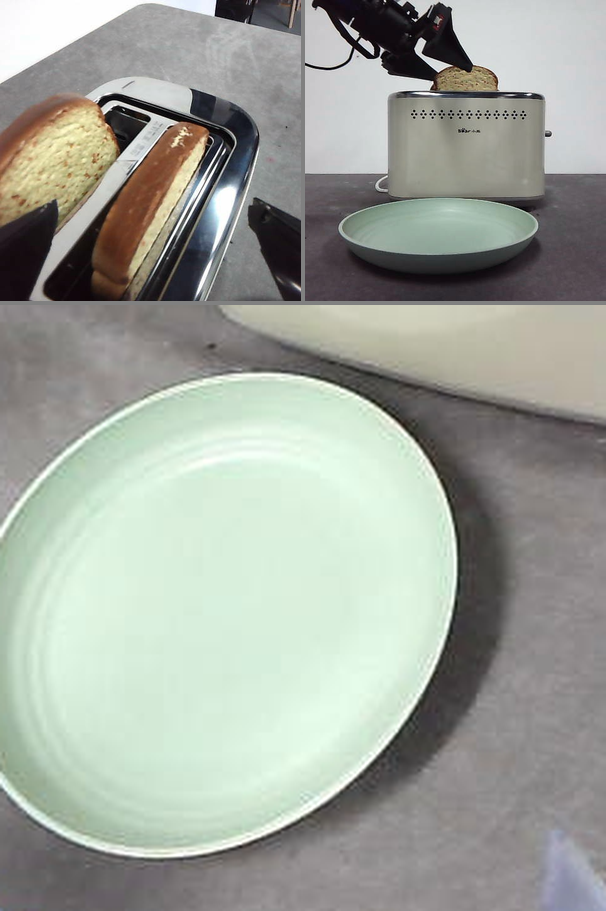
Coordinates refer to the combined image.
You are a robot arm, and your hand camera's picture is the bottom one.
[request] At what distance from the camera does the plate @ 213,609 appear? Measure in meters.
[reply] 0.428 m.
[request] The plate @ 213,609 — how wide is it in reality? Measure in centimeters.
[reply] 19.7 cm.
